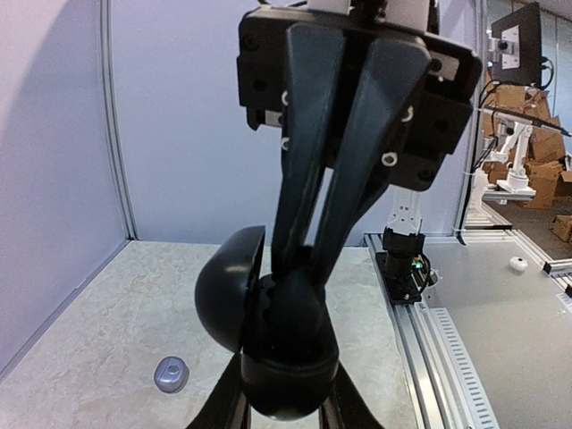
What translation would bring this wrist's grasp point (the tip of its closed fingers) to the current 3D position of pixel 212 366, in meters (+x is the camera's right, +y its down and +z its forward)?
(-0.118, 0.204, 0.354)

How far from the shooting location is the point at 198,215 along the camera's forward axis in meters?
0.880

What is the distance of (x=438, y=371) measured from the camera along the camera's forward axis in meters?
0.407

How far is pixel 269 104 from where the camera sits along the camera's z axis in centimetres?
13.7

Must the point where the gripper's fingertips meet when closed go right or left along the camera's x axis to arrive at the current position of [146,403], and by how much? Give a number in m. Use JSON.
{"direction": "left", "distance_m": 0.209}

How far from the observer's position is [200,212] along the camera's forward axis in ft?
2.869

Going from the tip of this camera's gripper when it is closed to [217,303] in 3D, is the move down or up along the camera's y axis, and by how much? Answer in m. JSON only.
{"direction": "up", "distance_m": 0.032}

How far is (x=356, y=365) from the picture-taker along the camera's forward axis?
17.48 inches

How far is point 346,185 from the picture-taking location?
0.240 feet

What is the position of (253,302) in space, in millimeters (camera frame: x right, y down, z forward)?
(-8, 23, 74)

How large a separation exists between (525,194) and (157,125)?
1.495 meters

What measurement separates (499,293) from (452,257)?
17.5 cm

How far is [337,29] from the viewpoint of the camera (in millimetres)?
92

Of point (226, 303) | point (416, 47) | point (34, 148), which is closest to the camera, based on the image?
point (226, 303)

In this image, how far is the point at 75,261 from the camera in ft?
2.133

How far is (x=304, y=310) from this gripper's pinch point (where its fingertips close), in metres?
0.038

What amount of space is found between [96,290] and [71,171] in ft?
1.004

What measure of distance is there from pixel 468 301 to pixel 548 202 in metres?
3.856

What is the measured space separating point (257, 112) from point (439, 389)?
0.473 m

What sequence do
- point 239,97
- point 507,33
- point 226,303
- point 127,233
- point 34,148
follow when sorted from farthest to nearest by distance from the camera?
point 127,233, point 507,33, point 34,148, point 239,97, point 226,303

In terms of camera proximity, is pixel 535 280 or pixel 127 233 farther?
pixel 127 233

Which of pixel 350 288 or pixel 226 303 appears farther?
pixel 350 288

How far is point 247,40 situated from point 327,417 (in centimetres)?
13.7

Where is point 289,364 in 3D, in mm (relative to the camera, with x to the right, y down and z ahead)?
(1, 34, 61)

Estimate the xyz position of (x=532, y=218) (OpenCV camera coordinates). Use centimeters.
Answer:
(284.9, 9.1, 268.8)

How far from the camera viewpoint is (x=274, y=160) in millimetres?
796

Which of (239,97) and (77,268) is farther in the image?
(77,268)
